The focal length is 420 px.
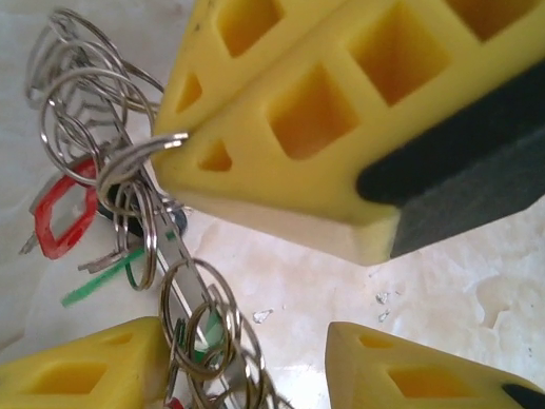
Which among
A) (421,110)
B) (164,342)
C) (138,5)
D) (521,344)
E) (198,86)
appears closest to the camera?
(421,110)

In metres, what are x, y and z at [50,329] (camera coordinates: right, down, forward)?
(-0.089, 0.050, 0.161)

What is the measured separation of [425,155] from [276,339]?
0.589ft

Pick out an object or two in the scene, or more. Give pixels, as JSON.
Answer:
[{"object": "keys", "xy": [62, 219]}, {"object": "keyring", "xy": [138, 209]}]

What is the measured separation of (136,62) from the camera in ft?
0.744

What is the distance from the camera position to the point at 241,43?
0.066m

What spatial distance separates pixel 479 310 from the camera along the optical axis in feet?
0.940

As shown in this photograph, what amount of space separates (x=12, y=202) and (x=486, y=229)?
0.315 meters

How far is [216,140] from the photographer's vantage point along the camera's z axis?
59 millimetres

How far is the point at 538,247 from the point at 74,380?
372 mm

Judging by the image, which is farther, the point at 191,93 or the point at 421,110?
the point at 191,93

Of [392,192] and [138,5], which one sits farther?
[138,5]

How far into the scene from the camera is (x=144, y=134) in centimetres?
21.3

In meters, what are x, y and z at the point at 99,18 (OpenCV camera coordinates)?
(-0.099, -0.106, 0.226)

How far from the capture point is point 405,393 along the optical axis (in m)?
0.076

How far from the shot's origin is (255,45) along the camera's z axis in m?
0.057

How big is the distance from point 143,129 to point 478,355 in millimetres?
244

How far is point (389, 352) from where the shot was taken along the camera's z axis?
0.078 m
